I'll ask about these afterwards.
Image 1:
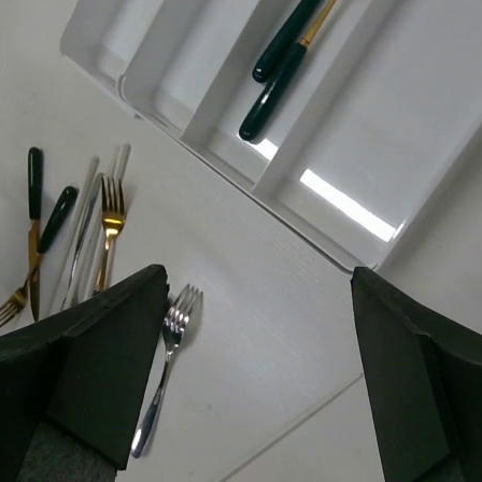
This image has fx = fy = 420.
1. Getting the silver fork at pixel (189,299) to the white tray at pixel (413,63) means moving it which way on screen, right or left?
Right.
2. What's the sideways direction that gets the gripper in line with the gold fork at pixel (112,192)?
Left.
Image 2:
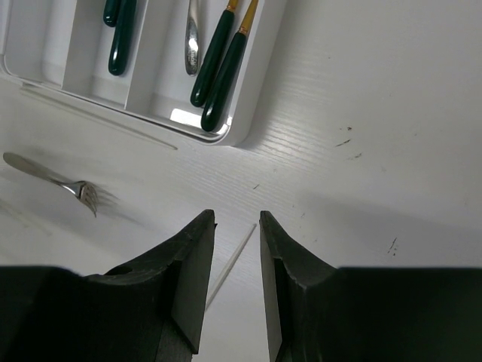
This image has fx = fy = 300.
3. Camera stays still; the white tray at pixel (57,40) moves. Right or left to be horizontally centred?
Right.
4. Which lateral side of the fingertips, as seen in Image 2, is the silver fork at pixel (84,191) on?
Left.
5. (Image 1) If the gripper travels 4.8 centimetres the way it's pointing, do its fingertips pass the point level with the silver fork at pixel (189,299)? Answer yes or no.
No.
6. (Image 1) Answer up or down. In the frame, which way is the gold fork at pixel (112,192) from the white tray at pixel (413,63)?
Down.
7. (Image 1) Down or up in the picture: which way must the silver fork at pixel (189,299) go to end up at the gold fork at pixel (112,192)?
Up.
